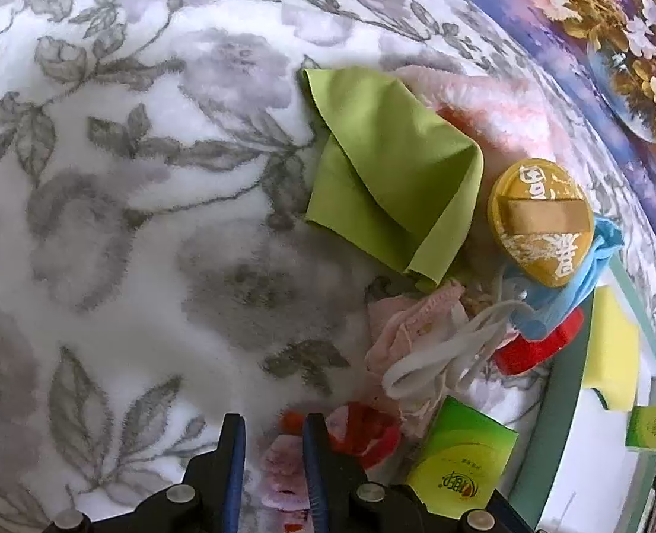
distance camera to the spot at pixel (423, 163) (metres) = 0.14
the spot at pixel (454, 64) distance from the spot at pixel (385, 294) (metres) = 0.19
depth at the spot at pixel (550, 523) (metres) = 0.18
the spot at pixel (305, 338) z distance from camera (metres) = 0.15
the spot at pixel (100, 338) distance to camera (metres) = 0.11
the spot at pixel (550, 523) / the spot at pixel (169, 207) distance (metres) = 0.32
the spot at pixel (385, 294) depth from viewpoint (metres) = 0.17
